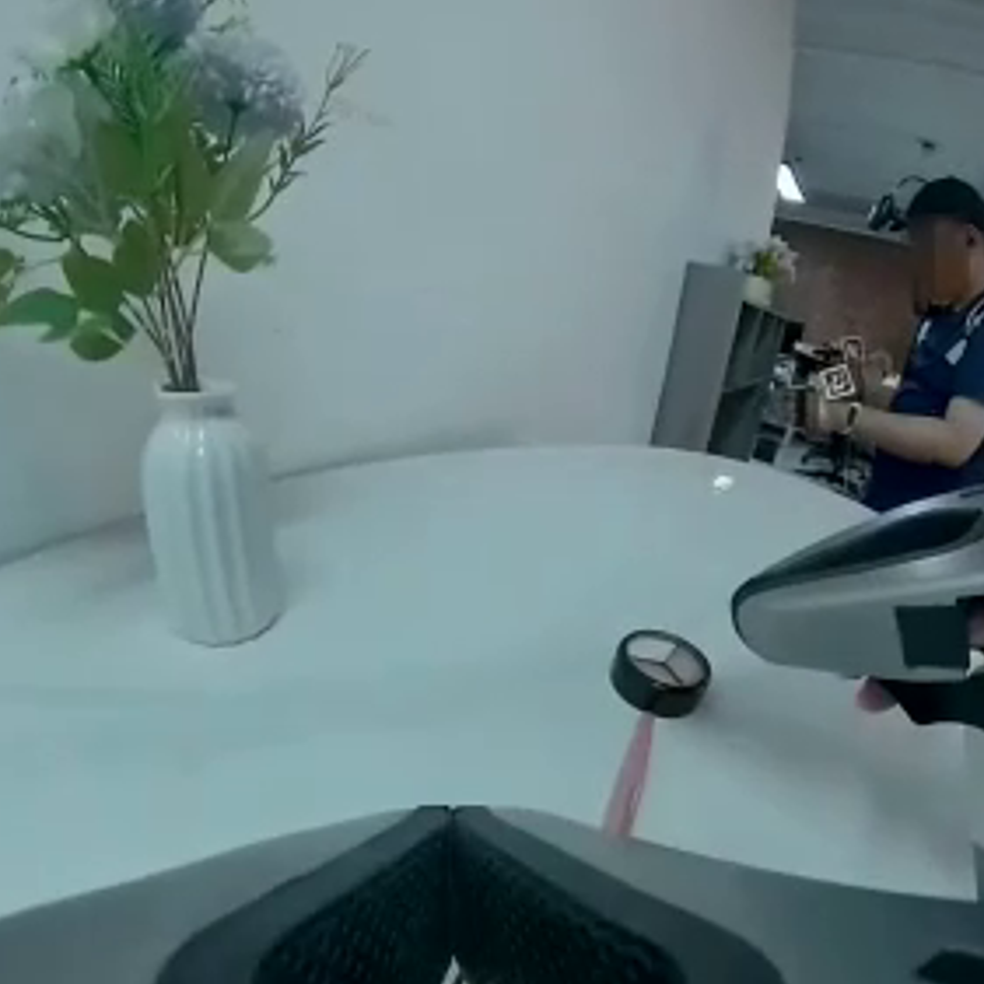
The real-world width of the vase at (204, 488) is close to 0.05 meters.
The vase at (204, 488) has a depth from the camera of 0.22 meters.
